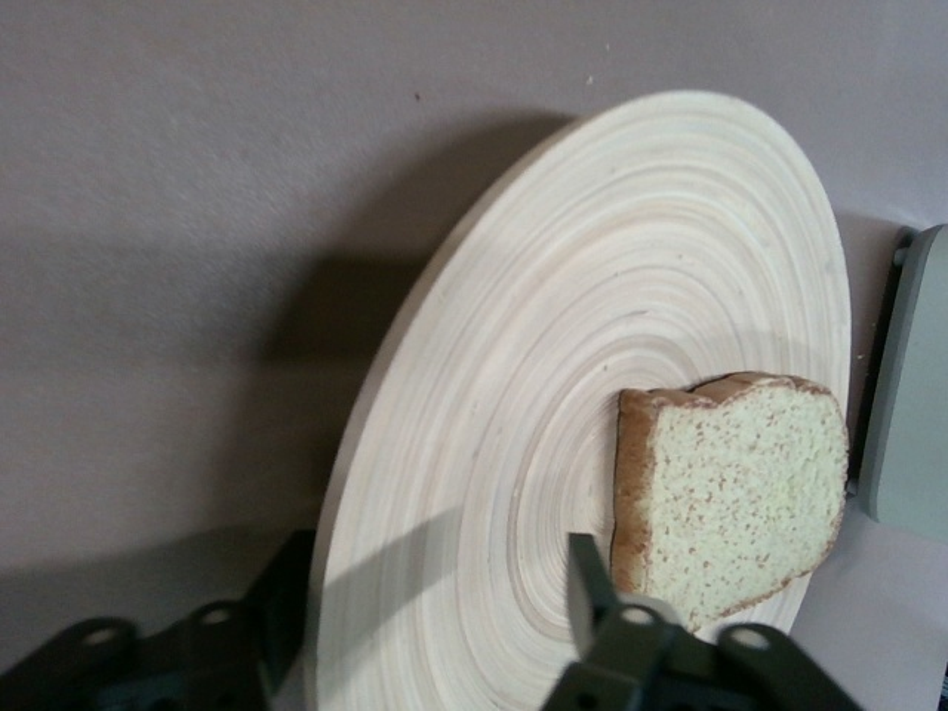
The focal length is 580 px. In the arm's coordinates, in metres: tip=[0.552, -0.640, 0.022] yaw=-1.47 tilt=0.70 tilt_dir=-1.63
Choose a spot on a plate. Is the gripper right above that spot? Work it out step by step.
Plate: at (593, 328)
Where the gripper would land: (440, 577)
Gap right in the picture ≈ 0.070 m
Gap up in the picture ≈ 0.065 m
Picture right, in the arm's axes = (cos(yaw), sin(yaw)) = (cos(-1.47), sin(-1.47)) = (0.101, -0.995)
Picture up, in the arm's axes = (-sin(yaw), cos(yaw)) = (0.995, 0.101)
Move = gap right · picture right + gap up · picture up = 0.070 · (0.101, -0.995) + 0.065 · (0.995, 0.101) = (0.072, -0.063) m
Goal = tip + move = (0.552, -0.640) + (0.072, -0.063) = (0.624, -0.703) m
Distance to move = √(0.072² + (-0.063)²) = 0.096 m
Lined up (within 0.02 m)? 0.096 ≥ 0.02, so no
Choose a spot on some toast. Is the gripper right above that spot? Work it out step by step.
Toast: at (733, 496)
Where the gripper would land: (440, 577)
Gap right in the picture ≈ 0.150 m
Gap up in the picture ≈ -0.016 m (measured parallel to the ground, though from here the point appears above the landing spot)
Picture right, in the arm's axes = (cos(yaw), sin(yaw)) = (cos(-1.47), sin(-1.47)) = (0.101, -0.995)
Picture up, in the arm's axes = (-sin(yaw), cos(yaw)) = (0.995, 0.101)
Move = gap right · picture right + gap up · picture up = 0.150 · (0.101, -0.995) + (-0.016) · (0.995, 0.101) = (-0.001, -0.151) m
Goal = tip + move = (0.552, -0.640) + (-0.001, -0.151) = (0.551, -0.791) m
Distance to move = √((-0.001)² + (-0.151)²) = 0.151 m
Lined up (within 0.02 m)? 0.151 ≥ 0.02, so no
